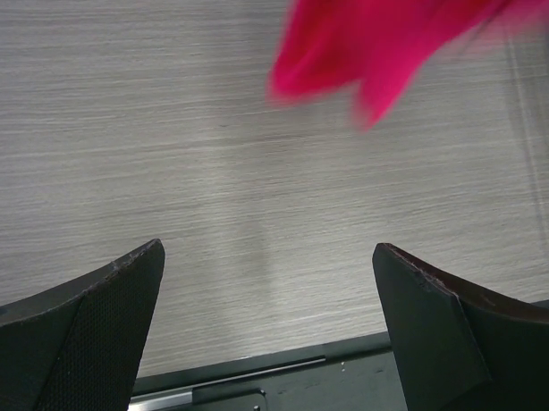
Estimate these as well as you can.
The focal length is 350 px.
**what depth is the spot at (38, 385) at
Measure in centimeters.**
roughly 7.1 centimeters

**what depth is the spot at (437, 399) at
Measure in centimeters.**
roughly 9.4 centimeters

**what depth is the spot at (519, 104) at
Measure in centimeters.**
roughly 44.8 centimeters

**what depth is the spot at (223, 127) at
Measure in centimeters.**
roughly 38.8 centimeters

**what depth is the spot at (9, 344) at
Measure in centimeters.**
roughly 6.3 centimeters

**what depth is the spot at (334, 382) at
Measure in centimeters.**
roughly 35.6 centimeters

